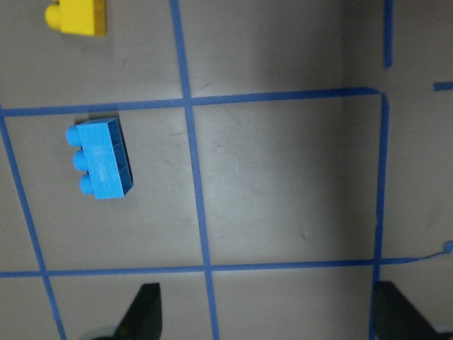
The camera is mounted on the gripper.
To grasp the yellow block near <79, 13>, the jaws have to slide left.
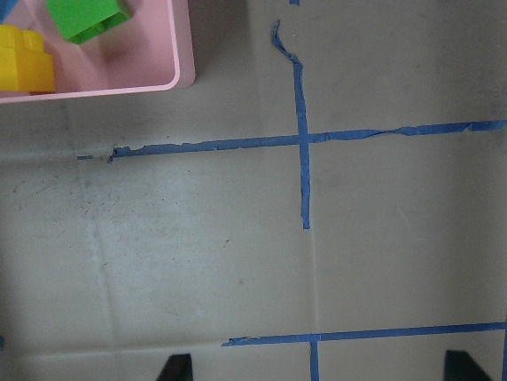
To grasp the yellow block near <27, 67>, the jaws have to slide left.
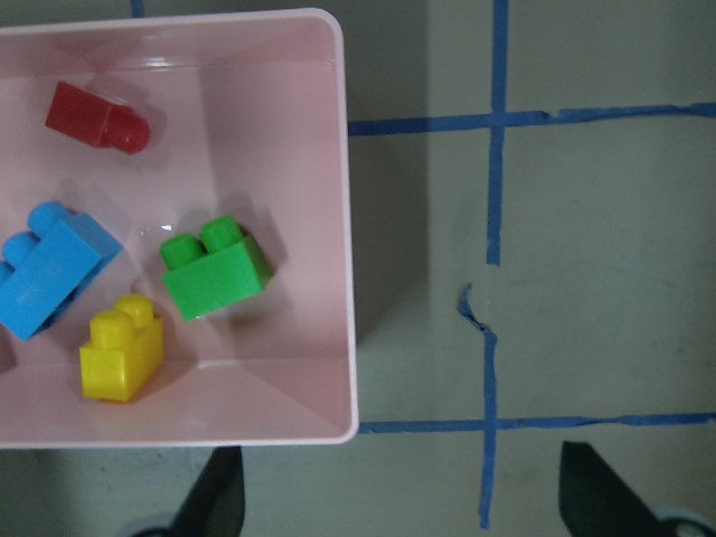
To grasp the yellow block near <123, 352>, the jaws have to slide left.
